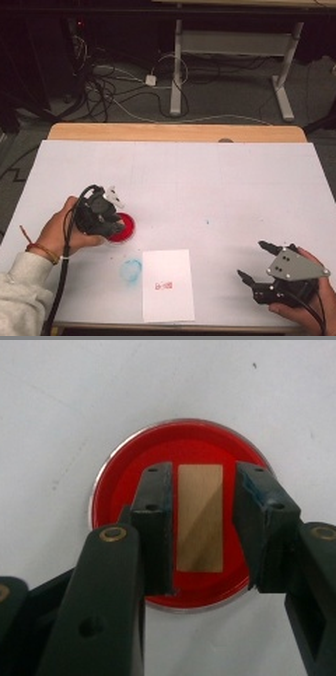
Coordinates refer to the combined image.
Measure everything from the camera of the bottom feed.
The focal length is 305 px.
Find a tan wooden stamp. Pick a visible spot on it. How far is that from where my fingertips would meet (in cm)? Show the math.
Where the fingertips would meet: at (201, 495), depth ≈ 10.8 cm
Tan wooden stamp: at (200, 519), depth ≈ 9.7 cm
Forward = object depth - fingertip depth = 9.7 - 10.8 = -1.1 cm
Right of the fingertips ≈ -0.1 cm
Down from the fingertips ≈ 0.8 cm
Total distance = √(forward² + right² + down²) = √((-1.1)² + (-0.1)² + 0.8²) = 1.4 cm
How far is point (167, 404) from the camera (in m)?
0.144
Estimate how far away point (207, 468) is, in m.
0.095
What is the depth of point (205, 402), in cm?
14.3
